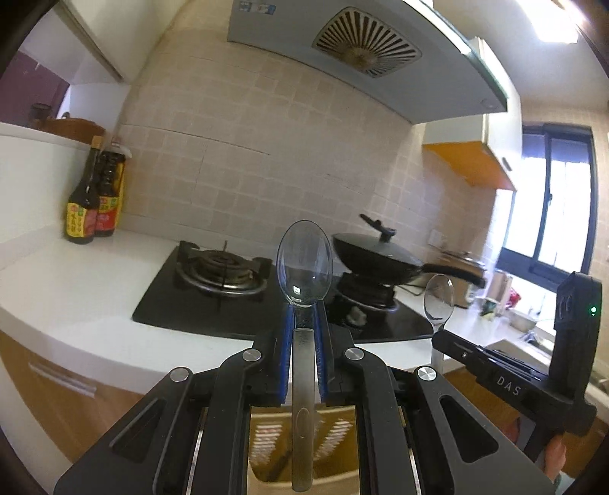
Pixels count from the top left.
The spot at <266, 415> and the spot at <254, 161>: which one is nearer to the camera?
Answer: I'd say the spot at <266, 415>.
Find the distance between the spot at <354, 322> and the camera.
Answer: 45.6 centimetres, roughly.
Estimate the real-world distance between the spot at <354, 322> and the spot at <254, 161>.
Answer: Straight line: 59.8 centimetres.
Is the spot at <184, 295> or is the spot at <162, 133> the farther one from the camera?
Answer: The spot at <162, 133> is deeper.
Quick check: how far is the spot at <159, 225> from the spot at <263, 415>?
Answer: Just about 72.5 centimetres.
I want to know how far the spot at <184, 295> is from the spot at <266, 415>.
Answer: approx 29.3 centimetres
What's the camera's distance to the spot at <159, 225>?
Answer: 67.8 centimetres.
